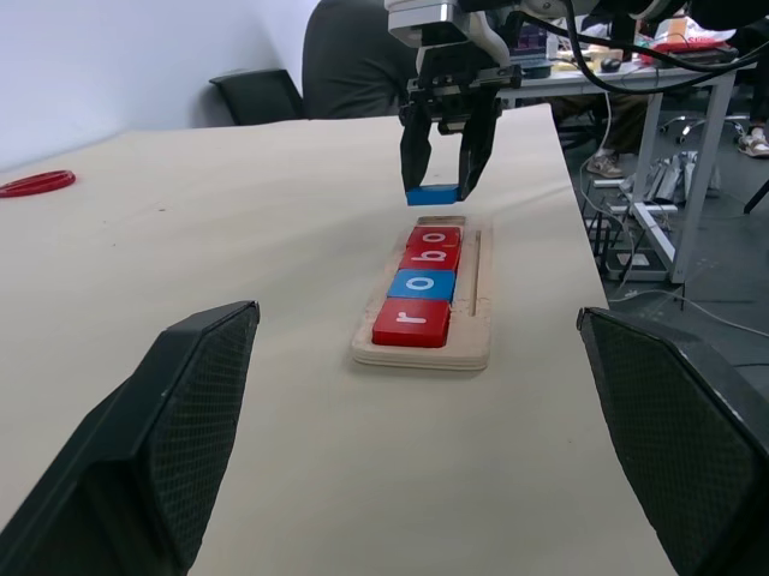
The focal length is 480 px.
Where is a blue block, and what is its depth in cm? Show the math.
Position in the image: (428, 285)
Edges: (393, 281), (453, 286)
Apparent size = √((453 - 393)² + (286 - 281)²) = 60 px
Physical size ≈ 3.1 cm
Depth = focal length × physical size / apparent size = 480 × 3.1 / 60 = 24.8 cm
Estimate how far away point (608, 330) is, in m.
0.091
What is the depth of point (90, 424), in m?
0.060
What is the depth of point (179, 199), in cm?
47.3
